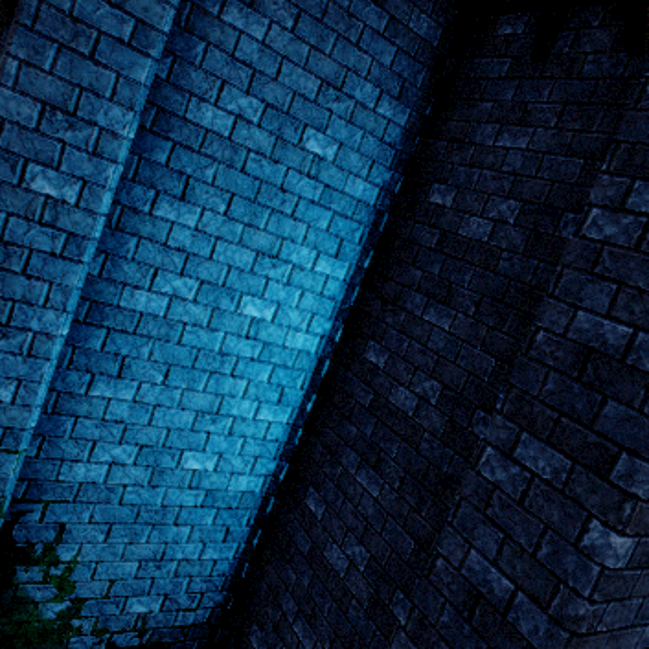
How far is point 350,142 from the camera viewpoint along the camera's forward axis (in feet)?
17.3

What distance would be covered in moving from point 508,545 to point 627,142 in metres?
2.39

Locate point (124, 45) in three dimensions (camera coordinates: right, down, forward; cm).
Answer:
(-129, -184, 398)

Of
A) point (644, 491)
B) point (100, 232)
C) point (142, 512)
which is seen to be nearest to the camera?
point (644, 491)

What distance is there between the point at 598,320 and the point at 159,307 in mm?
3401

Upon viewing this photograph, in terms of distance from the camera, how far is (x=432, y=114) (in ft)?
18.0

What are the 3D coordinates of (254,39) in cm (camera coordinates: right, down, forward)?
(-52, -222, 462)

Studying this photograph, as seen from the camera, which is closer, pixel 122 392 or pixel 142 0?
pixel 142 0

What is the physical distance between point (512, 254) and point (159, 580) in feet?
14.8

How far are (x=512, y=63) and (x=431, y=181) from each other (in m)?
1.18

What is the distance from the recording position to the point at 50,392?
479 cm

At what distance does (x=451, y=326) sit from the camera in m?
4.71

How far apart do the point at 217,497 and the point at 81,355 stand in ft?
6.52

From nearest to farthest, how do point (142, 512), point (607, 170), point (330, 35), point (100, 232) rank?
point (607, 170), point (100, 232), point (330, 35), point (142, 512)

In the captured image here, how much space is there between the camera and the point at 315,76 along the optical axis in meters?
4.94

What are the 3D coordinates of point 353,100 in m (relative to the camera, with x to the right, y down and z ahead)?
(0.28, -1.98, 5.17)

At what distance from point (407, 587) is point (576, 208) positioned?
10.1 feet

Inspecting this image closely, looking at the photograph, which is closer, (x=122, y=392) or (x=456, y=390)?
(x=456, y=390)

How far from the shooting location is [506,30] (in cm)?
496

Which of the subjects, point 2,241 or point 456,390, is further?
point 456,390

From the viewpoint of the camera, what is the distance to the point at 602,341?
121 inches

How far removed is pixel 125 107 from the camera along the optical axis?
4.11 m

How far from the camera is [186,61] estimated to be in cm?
445
